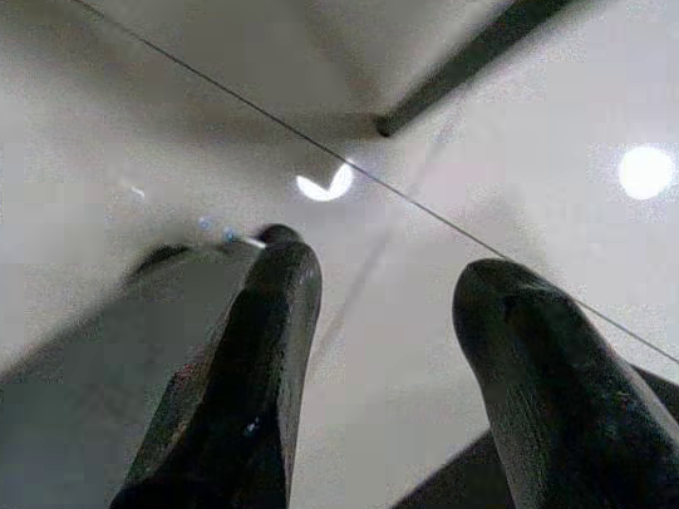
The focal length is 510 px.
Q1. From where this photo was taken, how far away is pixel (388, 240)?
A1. Approximately 61.3 centimetres

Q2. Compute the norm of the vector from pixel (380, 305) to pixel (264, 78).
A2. Approximately 29.8 centimetres

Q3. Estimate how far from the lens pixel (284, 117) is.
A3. Approximately 57.3 centimetres

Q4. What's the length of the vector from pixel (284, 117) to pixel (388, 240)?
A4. Approximately 18.9 centimetres

